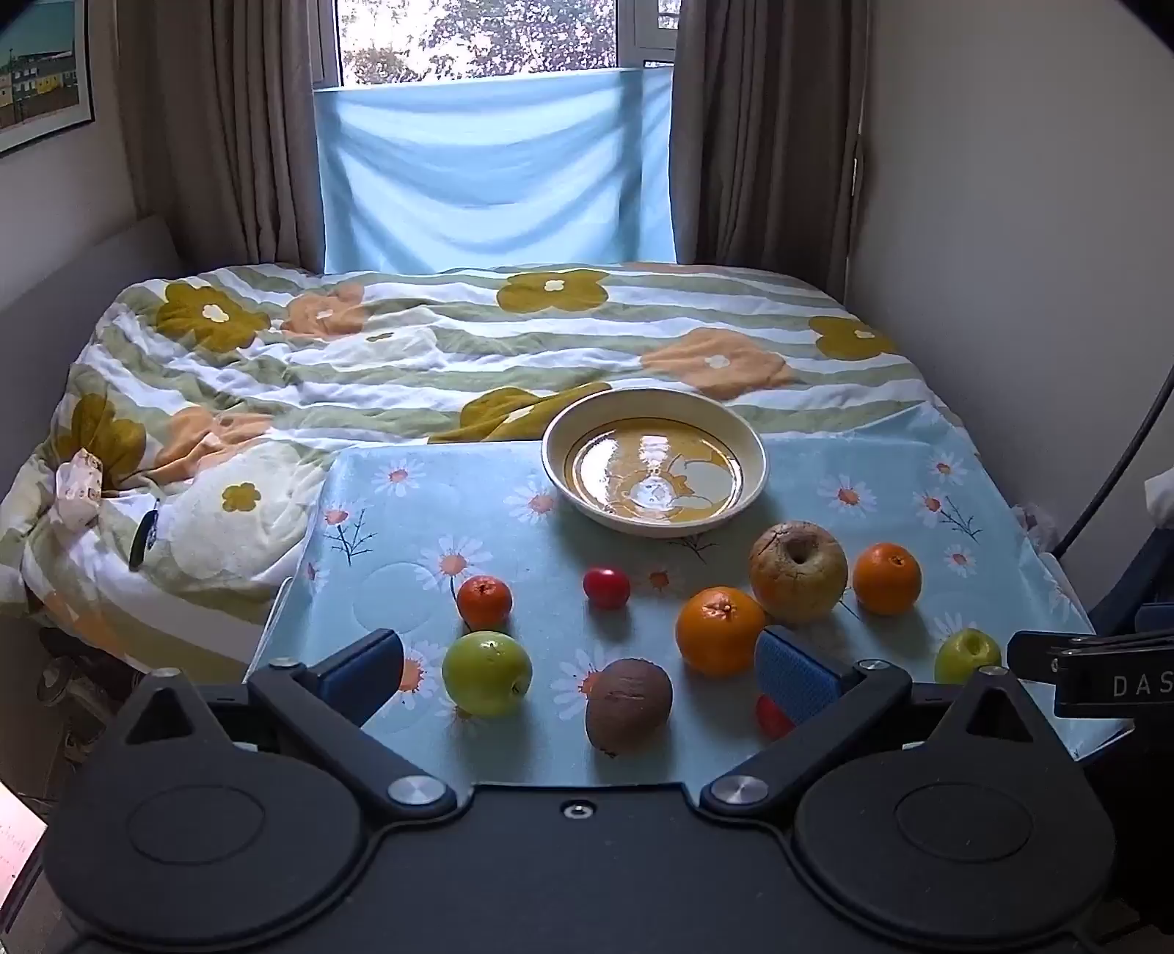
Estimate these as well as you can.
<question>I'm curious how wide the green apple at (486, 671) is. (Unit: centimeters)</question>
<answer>5.4 centimeters</answer>
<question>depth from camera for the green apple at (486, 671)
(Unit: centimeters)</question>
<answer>30.7 centimeters</answer>
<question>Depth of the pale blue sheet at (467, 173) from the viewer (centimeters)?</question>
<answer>142.1 centimeters</answer>
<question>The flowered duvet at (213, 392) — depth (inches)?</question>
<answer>37.5 inches</answer>
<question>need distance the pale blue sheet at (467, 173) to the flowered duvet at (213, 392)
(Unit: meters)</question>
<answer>1.004 meters</answer>
